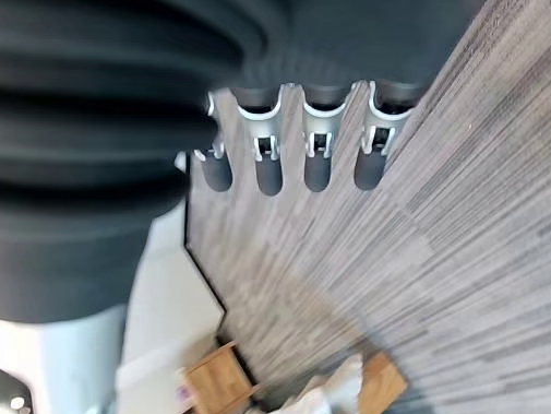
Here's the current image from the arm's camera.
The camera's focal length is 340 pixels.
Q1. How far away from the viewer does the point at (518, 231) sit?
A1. roughly 25.3 inches

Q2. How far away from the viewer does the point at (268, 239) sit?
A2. roughly 54.3 inches

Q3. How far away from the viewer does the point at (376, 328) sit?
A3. roughly 40.9 inches

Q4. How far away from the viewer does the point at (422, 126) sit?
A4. roughly 28.7 inches

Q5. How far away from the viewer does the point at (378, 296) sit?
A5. roughly 39.0 inches

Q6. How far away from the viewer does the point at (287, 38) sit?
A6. roughly 3.0 inches

